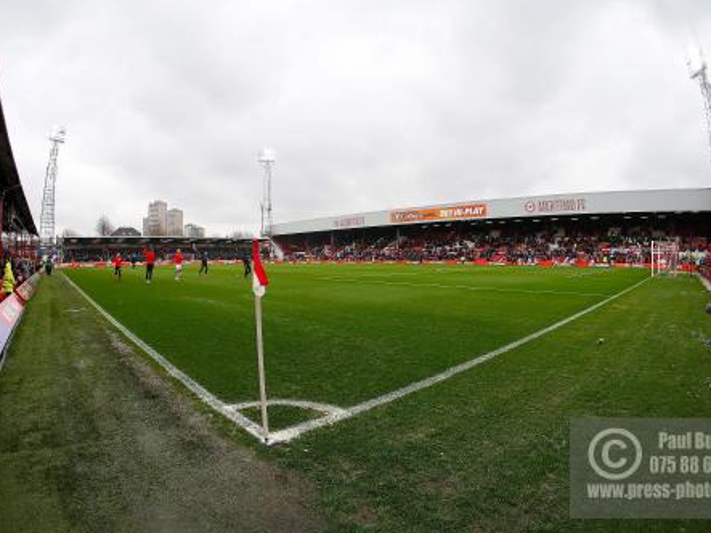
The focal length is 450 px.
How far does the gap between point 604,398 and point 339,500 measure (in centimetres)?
389

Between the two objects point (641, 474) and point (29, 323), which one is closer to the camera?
point (641, 474)

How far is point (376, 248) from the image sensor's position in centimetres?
7775

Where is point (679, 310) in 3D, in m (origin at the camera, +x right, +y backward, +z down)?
(9.70, -13.67, 1.32)

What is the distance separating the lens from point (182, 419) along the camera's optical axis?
16.5ft

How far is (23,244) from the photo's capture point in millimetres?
57377

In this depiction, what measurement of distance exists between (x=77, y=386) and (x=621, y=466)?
6696 millimetres

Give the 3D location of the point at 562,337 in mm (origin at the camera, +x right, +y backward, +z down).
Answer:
(4322, -9495, 1494)

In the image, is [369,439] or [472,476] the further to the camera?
[369,439]

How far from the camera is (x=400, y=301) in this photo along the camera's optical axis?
16.3 m

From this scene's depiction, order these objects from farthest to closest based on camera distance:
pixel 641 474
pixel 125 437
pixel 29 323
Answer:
pixel 29 323 → pixel 125 437 → pixel 641 474

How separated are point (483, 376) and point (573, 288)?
54.1 feet

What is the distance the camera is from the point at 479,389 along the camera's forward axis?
237 inches

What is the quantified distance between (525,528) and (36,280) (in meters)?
36.6

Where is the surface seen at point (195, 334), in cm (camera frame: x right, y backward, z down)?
(-363, -1011, 154)

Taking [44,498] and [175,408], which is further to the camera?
[175,408]

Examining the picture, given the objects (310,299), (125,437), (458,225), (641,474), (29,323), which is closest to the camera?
(641,474)

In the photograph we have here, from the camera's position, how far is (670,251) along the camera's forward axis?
123 feet

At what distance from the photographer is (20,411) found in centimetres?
531

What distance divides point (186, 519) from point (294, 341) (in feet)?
20.3

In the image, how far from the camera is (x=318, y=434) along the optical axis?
4574 millimetres

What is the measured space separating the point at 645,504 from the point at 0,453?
5.59 metres

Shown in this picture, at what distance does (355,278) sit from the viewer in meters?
29.3
